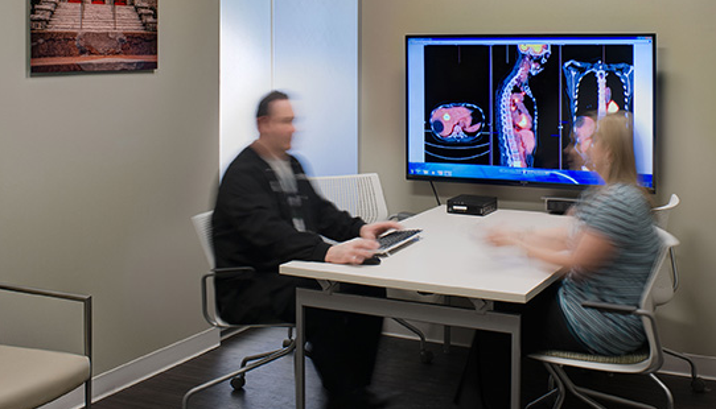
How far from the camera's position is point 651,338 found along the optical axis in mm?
2990

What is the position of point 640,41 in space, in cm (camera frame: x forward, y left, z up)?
(416, -135, 78)

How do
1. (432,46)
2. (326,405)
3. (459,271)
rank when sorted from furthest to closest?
(432,46), (326,405), (459,271)

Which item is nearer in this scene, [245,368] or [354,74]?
[245,368]

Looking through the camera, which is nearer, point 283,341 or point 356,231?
point 356,231

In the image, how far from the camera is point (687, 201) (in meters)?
4.29

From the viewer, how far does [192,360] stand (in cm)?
462

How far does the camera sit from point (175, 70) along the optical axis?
4.45 meters

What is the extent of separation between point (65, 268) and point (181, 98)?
3.66 ft

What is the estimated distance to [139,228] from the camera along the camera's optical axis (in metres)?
4.27

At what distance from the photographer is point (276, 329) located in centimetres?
517

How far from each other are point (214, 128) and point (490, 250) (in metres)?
1.90

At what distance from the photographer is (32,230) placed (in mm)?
3678

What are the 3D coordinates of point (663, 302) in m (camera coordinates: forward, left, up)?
(3.95, -1.40, -0.45)

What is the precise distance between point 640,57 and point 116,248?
8.68ft

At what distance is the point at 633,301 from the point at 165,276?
2406 mm

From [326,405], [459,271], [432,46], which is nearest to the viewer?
[459,271]

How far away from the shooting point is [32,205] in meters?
3.67

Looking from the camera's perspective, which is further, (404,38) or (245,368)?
(404,38)

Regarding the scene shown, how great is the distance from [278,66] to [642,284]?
2.86m

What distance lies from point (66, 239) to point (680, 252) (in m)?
2.93

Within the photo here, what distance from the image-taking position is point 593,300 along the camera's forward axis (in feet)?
10.1

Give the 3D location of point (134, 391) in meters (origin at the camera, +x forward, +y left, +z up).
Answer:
(4.17, 1.06, -0.89)
